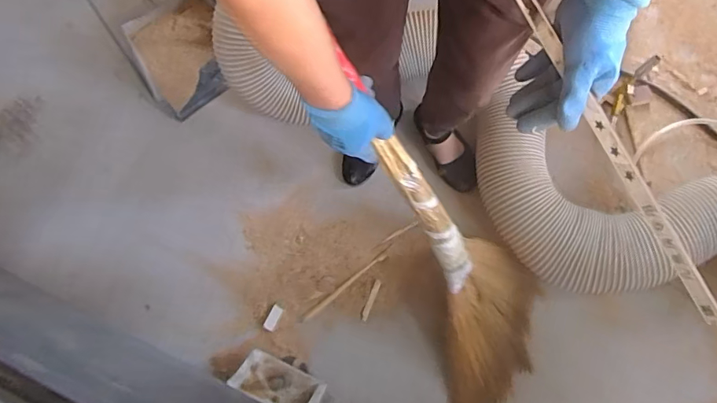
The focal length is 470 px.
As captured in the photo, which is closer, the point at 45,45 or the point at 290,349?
the point at 290,349

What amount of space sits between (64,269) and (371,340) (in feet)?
2.590

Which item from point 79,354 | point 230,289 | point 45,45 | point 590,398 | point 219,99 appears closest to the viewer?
point 79,354

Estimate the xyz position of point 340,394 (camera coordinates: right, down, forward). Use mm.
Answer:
(-38, 435, 1101)

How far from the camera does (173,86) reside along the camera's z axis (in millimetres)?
1353

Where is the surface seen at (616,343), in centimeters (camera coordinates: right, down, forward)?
(59.8, 32.7, 105.3)

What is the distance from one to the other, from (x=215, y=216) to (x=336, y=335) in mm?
444

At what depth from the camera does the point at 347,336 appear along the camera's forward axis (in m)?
1.138

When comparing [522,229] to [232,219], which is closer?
[522,229]

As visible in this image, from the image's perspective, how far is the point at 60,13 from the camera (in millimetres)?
1477

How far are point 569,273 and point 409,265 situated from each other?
365 millimetres

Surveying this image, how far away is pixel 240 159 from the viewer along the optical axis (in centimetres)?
128.9

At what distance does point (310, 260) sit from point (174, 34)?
0.783 metres

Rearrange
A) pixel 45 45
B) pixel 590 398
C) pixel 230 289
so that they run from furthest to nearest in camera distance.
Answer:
pixel 45 45, pixel 230 289, pixel 590 398

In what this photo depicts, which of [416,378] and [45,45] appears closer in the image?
[416,378]

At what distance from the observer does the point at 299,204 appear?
4.023 ft

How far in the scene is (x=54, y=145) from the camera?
54.89 inches

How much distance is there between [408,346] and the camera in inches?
44.16

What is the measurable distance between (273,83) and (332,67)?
27.45 inches

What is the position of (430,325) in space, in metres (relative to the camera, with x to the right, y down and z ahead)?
(0.168, 0.282, 1.082)

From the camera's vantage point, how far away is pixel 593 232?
99.2 centimetres

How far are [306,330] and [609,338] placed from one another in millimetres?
707

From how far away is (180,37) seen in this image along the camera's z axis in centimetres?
138.0
